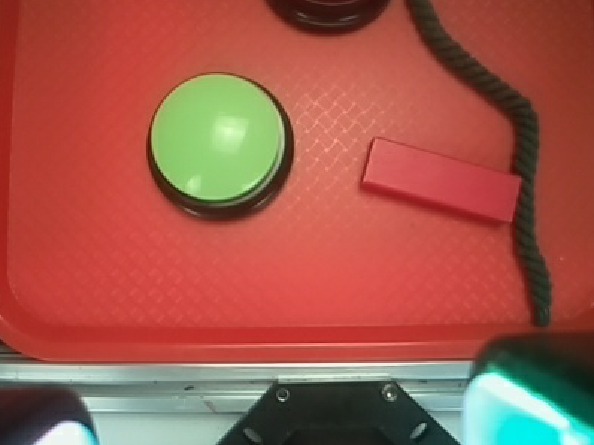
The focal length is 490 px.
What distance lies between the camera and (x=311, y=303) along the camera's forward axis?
29.0cm

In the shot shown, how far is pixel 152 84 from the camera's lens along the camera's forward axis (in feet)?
0.986

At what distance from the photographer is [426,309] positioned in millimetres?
291

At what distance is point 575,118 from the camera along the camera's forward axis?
30.4 centimetres

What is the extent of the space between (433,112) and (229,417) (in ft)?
0.716

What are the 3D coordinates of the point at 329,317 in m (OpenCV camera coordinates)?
(0.019, 0.056, 0.289)

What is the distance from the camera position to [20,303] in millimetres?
285

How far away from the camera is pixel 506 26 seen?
1.015 feet

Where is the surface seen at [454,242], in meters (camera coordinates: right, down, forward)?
(0.094, 0.012, 0.294)

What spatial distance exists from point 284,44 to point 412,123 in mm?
92

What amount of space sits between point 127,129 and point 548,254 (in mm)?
266

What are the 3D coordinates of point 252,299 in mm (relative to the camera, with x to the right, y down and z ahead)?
(-26, 45, 289)

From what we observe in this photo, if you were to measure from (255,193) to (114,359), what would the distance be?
0.407 ft

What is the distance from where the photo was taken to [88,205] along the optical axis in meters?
0.292

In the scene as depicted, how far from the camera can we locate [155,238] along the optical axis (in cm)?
29.1

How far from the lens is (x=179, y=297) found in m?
0.288

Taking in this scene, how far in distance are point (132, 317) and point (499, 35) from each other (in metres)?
0.285

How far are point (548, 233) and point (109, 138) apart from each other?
0.272m
